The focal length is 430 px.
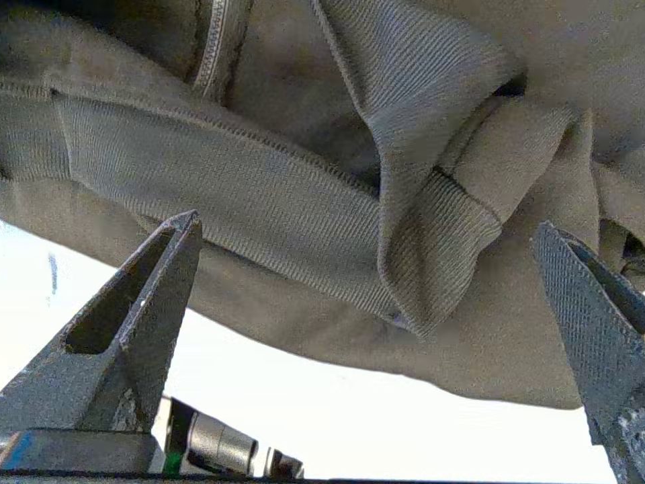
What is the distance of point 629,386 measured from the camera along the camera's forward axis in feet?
0.252

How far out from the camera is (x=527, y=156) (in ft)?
0.524

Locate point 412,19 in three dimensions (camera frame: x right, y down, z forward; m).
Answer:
(0.034, -0.084, 0.162)

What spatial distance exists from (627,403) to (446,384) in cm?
14.9

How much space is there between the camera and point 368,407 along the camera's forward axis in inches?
11.16

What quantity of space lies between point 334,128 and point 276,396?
19.4cm

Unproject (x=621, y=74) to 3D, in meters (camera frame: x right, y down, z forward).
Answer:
(0.139, -0.077, 0.195)

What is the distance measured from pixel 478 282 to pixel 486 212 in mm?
51

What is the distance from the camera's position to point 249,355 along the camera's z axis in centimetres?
30.2

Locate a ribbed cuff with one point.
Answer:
(438, 229)

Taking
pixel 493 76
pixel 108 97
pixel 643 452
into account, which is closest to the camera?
pixel 643 452

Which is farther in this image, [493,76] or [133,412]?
[493,76]

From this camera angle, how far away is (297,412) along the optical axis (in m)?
0.307

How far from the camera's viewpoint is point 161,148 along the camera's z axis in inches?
8.19

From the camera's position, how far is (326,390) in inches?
11.43

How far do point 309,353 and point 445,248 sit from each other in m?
0.111

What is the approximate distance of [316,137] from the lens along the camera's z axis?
226 millimetres

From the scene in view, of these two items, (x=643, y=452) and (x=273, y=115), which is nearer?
(x=643, y=452)
